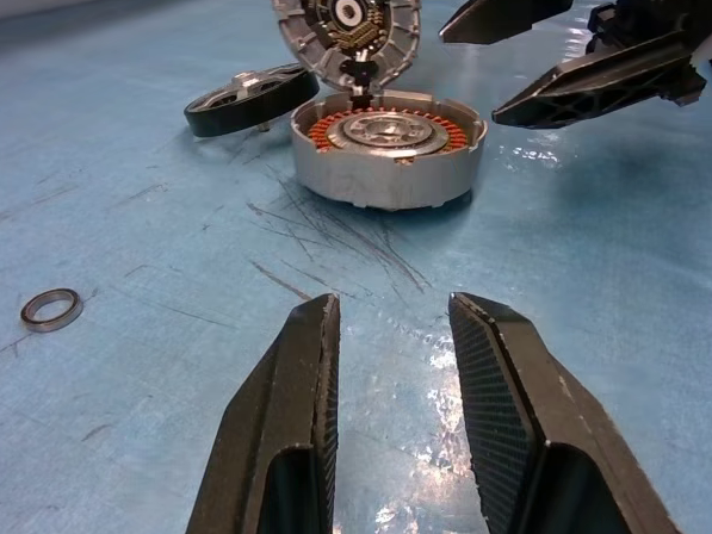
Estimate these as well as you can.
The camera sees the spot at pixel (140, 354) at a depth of 6.3 in.
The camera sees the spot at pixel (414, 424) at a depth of 5.5 in.
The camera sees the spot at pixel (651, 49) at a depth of 7.6 in.
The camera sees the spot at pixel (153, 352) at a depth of 6.3 in.
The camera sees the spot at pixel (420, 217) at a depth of 8.7 in.
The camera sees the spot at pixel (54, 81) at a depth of 15.2 in.
